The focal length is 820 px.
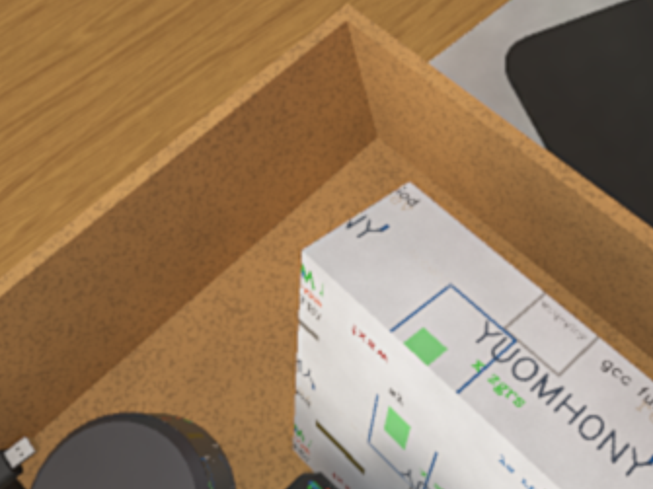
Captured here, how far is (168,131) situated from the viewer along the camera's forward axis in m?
1.497

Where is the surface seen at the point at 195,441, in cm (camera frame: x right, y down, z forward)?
(-5.4, 8.5, 37.6)

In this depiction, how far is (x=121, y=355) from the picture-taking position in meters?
0.512

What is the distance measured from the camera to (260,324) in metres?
0.507

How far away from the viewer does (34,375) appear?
0.468 meters

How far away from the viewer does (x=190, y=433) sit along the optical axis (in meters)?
0.379

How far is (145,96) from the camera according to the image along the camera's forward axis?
5.060 ft

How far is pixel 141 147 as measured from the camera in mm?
1493

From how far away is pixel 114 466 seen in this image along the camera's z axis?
374 millimetres

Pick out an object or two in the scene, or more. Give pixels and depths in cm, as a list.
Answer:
- box (525, 462): 26.9 cm

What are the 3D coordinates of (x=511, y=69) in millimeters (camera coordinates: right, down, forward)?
(127, -121, 544)
